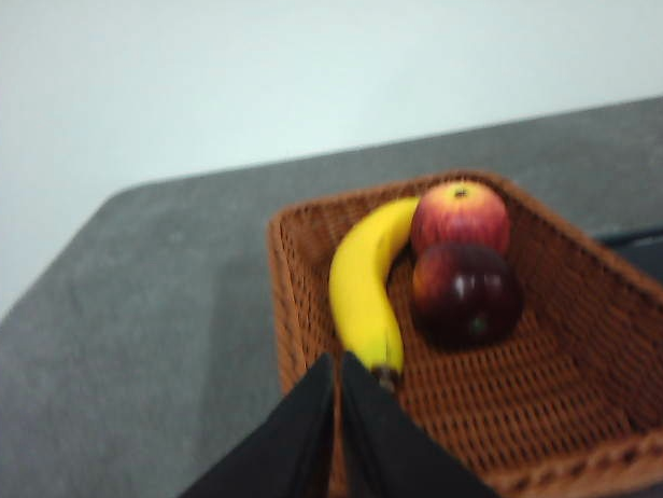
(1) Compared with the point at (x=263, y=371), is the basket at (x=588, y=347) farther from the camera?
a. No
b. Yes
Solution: a.
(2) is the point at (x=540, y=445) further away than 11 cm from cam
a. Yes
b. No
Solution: a.
